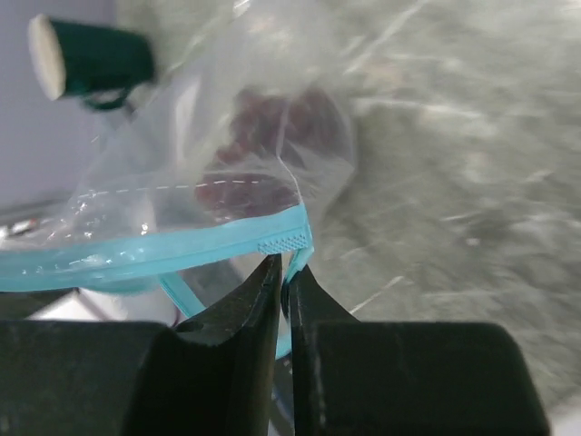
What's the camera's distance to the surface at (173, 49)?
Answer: 41.4 cm
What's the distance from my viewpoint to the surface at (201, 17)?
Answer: 36.4 cm
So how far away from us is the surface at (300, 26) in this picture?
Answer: 28.2 cm
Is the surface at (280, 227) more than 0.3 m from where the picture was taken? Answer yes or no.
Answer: No
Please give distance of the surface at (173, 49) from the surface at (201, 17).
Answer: 6.8 cm
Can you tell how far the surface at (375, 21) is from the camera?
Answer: 23.7 cm
